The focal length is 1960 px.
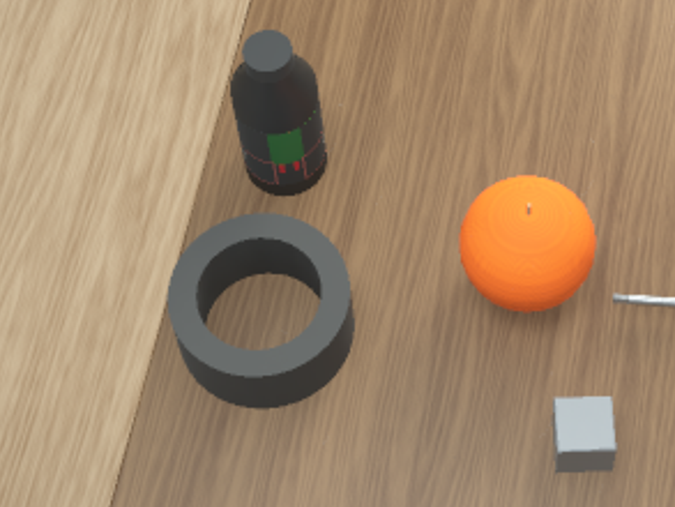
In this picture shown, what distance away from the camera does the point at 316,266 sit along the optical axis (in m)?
1.198

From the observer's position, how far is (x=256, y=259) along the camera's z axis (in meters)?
1.234

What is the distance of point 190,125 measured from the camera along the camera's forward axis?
212.6cm

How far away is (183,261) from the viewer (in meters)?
1.205

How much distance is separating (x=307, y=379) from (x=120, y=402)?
2.686 feet

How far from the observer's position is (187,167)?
2.102 m

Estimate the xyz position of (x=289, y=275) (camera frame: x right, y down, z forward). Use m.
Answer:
(-0.031, 0.014, 1.248)

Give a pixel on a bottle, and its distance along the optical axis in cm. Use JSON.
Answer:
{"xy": [277, 116], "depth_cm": 119.5}

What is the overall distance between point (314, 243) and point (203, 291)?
0.075 m

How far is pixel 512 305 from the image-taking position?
3.906 ft

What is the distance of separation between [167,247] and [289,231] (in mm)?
860

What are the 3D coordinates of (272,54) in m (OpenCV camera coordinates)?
(-0.039, -0.119, 1.174)

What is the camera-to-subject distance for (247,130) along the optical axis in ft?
3.991

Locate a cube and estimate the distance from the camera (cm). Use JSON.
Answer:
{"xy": [584, 434], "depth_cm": 114.9}

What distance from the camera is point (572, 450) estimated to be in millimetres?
1145
